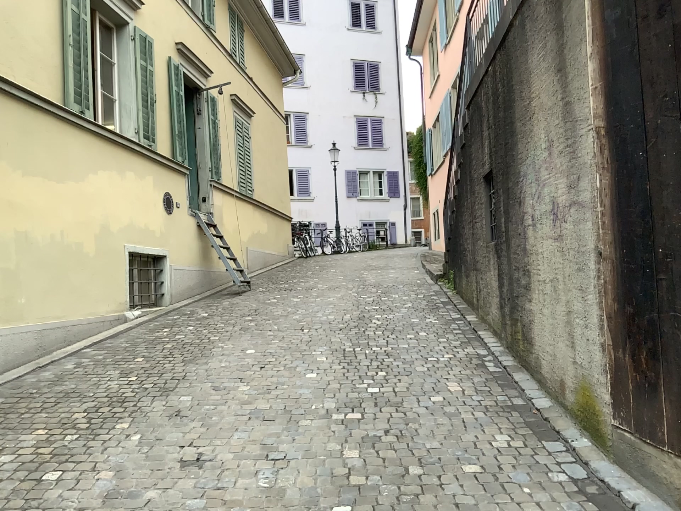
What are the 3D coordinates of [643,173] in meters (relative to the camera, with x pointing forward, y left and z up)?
(2.65, -1.45, 0.39)

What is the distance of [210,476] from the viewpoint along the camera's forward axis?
3.06m

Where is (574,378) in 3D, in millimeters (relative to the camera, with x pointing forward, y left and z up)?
(3512, -1490, -759)

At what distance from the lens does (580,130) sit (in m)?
3.26

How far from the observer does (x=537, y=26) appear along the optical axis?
3.98 meters

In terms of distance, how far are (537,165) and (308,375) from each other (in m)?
2.50

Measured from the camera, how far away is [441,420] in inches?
149

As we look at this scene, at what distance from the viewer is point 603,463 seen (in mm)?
3059

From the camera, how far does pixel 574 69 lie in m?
3.29

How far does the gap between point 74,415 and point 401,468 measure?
2393 millimetres

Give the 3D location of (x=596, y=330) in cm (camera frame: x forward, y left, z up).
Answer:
(316, -146, -42)

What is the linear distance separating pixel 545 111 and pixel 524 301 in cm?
154

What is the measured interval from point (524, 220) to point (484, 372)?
4.35 ft

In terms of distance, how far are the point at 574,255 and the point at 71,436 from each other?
3345mm

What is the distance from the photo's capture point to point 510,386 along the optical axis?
14.6ft

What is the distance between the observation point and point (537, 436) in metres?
3.50

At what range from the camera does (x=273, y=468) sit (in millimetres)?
3143
